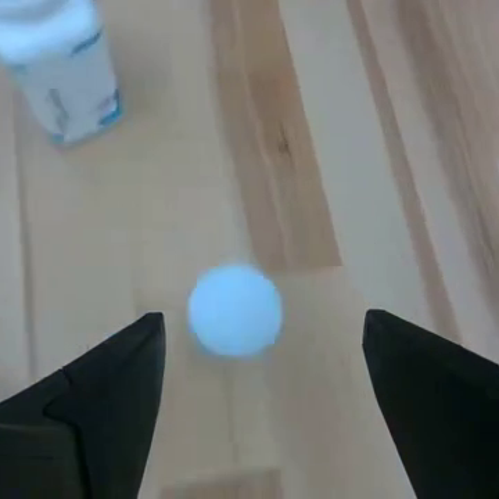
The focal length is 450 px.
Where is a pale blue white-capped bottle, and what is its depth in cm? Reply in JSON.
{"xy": [45, 36], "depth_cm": 14.3}
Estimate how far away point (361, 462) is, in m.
0.17
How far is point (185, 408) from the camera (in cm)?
17.6
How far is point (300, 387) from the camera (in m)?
0.18
